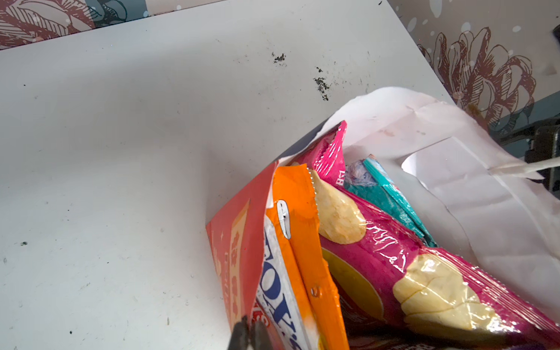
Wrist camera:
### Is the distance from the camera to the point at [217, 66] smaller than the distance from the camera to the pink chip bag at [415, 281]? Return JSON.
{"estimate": false}

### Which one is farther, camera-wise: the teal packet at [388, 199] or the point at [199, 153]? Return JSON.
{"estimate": "point at [199, 153]"}

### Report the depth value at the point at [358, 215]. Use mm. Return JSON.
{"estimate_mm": 177}

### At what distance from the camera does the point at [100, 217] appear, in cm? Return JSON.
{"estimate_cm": 29.9}

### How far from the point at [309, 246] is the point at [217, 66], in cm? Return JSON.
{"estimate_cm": 39.0}

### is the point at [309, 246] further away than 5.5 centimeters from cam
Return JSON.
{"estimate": true}

